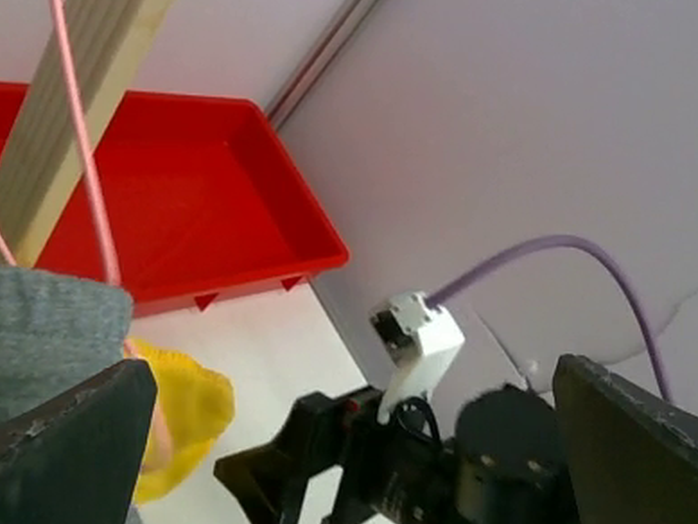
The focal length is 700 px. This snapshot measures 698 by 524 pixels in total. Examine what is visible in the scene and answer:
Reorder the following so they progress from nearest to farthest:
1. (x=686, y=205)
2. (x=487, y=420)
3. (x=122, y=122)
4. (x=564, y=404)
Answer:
(x=564, y=404)
(x=487, y=420)
(x=686, y=205)
(x=122, y=122)

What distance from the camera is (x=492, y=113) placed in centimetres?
87.4

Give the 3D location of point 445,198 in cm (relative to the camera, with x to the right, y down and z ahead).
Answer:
(12.9, -8.5, 93.0)

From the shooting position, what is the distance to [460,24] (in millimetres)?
890

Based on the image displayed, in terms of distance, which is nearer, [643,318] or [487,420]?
[487,420]

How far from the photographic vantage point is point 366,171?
3.321ft

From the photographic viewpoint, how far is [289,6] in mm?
928

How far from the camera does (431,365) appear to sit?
1.359ft

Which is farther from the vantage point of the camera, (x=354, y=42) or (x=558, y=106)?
(x=354, y=42)

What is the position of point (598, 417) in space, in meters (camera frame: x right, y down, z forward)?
(0.044, 0.027, 0.120)

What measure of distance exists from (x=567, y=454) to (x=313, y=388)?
0.762 m

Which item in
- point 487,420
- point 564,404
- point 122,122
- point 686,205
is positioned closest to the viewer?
point 564,404

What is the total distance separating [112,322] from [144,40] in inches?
6.58

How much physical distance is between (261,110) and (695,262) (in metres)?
0.636

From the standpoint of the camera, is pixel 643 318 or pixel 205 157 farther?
pixel 205 157

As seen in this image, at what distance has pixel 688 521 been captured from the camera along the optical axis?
3.44 inches

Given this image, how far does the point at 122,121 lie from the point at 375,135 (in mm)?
341

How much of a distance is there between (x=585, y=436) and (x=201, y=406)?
437mm

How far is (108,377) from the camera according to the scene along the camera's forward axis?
0.127 meters

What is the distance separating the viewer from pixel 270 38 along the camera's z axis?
0.960 m

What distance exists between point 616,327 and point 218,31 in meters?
0.608

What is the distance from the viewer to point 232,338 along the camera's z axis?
85.3 cm

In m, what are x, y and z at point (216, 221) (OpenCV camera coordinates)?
(-0.181, -0.056, 0.961)
